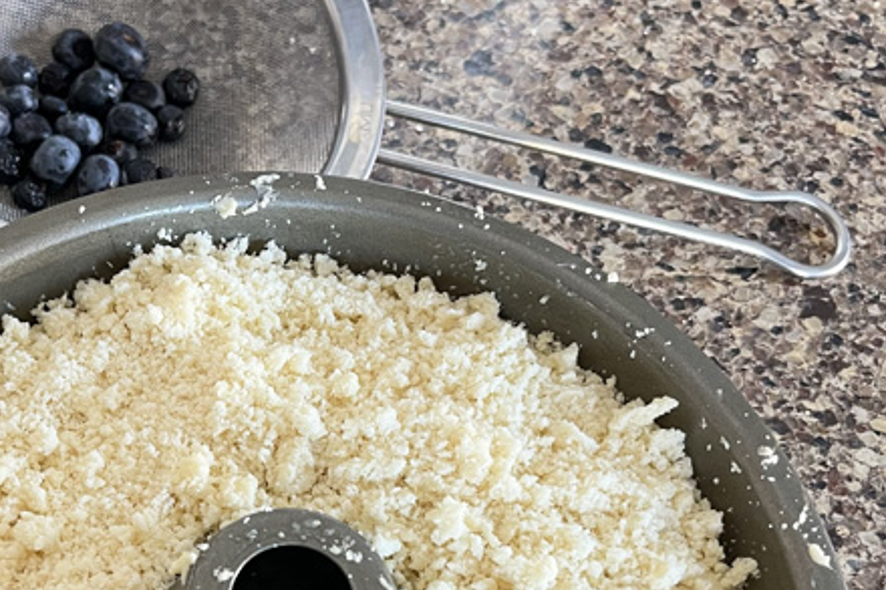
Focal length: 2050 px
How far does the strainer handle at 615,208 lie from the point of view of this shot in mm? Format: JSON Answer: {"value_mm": 592}
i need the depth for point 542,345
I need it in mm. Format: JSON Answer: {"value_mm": 512}
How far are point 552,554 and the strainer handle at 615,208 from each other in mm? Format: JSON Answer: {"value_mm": 153}
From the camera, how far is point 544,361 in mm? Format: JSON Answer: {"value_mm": 510}
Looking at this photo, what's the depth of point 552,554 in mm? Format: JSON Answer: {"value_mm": 477}
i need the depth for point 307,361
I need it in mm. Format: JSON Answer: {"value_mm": 501}
